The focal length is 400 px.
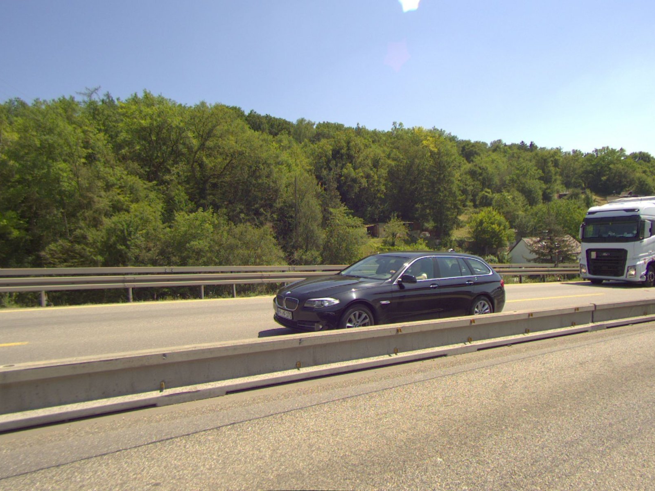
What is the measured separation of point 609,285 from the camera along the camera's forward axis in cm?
1728

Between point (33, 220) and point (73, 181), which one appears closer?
point (73, 181)

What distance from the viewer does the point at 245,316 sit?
8416 millimetres

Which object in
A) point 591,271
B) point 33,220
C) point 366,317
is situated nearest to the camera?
point 366,317

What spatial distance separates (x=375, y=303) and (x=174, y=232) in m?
45.0

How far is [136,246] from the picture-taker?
4328cm

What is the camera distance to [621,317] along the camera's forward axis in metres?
8.96

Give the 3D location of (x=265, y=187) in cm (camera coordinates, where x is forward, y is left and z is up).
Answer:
(5772, 901, 802)

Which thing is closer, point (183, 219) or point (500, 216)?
point (183, 219)

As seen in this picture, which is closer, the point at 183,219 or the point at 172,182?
the point at 183,219

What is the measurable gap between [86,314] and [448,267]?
743 centimetres

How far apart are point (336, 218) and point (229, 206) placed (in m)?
22.6

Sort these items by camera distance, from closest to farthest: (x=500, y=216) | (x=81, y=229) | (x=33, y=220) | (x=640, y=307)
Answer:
(x=640, y=307) < (x=81, y=229) < (x=33, y=220) < (x=500, y=216)

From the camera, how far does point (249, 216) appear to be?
57.4 meters

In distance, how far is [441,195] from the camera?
3121 inches

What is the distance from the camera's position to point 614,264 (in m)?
19.7

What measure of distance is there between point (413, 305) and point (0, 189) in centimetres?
5568

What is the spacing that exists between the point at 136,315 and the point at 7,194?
53.4 metres

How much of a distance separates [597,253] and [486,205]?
64661 millimetres

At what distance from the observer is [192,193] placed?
61.2 metres

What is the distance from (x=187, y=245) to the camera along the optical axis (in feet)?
146

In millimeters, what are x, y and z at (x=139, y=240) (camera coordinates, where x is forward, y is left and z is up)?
(42474, 20278, 504)

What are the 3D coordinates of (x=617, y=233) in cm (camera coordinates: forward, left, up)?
(1971, -1369, 53)
